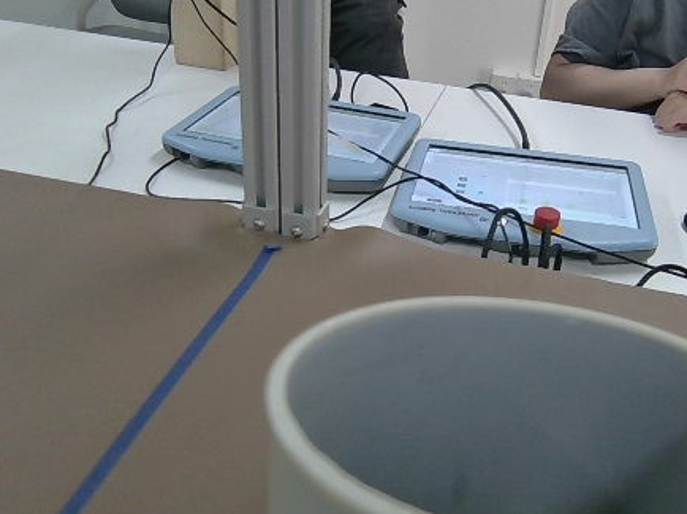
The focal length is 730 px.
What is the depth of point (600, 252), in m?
0.779
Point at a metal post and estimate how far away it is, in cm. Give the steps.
Pixel: (284, 40)
Opposite edges: (239, 44), (328, 44)
Span in the image = 328 - 239 = 89 px
Real span ~ 6.4 cm
Depth = focal length * real span / span in the image = 730 * 6.4 / 89 = 52.5 cm
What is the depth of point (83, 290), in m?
0.533
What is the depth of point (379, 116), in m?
1.046
